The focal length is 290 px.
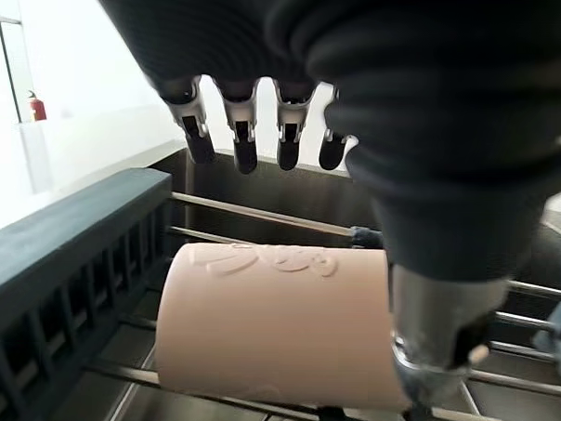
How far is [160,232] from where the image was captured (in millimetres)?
205

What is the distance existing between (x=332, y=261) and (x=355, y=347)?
3.8 centimetres

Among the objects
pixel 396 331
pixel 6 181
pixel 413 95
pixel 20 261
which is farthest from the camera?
pixel 6 181

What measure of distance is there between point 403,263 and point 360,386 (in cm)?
7.6

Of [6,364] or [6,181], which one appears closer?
[6,364]

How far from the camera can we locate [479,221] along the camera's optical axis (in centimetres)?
5.3

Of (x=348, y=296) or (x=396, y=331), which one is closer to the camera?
(x=396, y=331)

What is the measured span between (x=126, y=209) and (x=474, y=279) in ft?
0.54

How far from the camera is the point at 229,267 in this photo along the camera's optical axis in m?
0.13

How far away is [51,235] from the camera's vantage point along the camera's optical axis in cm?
12.8

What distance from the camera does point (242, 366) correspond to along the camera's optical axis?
118mm

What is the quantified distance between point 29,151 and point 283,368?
0.26 meters

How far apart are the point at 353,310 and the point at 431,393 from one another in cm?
4.3

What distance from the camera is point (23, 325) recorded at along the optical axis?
0.362ft

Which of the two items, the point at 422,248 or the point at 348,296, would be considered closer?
the point at 422,248

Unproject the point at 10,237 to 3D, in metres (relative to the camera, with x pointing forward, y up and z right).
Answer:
(0.120, -0.011, -0.110)

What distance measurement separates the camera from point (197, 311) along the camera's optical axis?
12.1cm

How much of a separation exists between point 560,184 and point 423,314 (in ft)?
0.13

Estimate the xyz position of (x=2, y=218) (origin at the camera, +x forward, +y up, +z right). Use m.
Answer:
(0.145, -0.004, -0.137)

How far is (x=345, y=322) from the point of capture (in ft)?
0.39

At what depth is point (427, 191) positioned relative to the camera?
5.3 cm

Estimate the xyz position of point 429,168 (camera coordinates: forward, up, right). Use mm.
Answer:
(52, 7, 27)

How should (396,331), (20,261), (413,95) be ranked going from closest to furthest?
(413,95), (396,331), (20,261)
